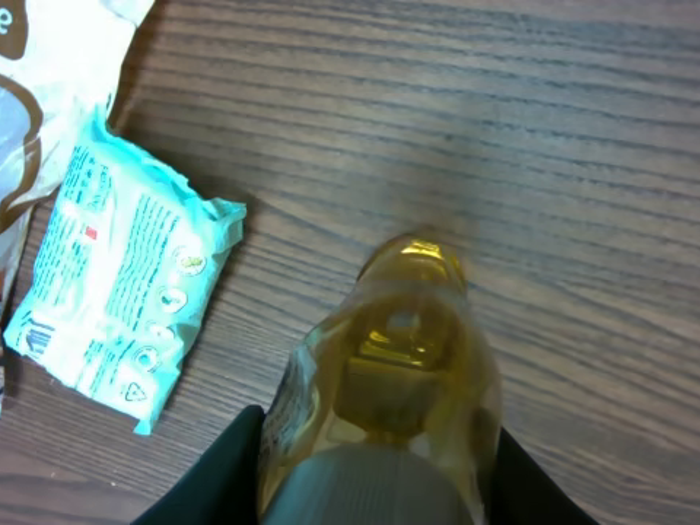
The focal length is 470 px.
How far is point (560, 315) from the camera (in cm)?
19.7
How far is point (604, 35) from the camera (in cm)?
18.0
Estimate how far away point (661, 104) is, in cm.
18.1
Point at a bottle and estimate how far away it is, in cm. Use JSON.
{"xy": [384, 413], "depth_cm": 7.7}
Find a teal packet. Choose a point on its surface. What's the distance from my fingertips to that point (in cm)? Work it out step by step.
Where the fingertips would meet: pixel (381, 434), depth ≈ 9.5 cm
Teal packet: pixel (139, 241), depth ≈ 18.1 cm
Forward = object depth - fingertip depth = 18.1 - 9.5 = 8.6 cm
Right of the fingertips ≈ -9.3 cm
Down from the fingertips ≈ -4.2 cm
Distance = √(forward² + right² + down²) = √(8.6² + (-9.3)² + (-4.2)²) = 13.3 cm
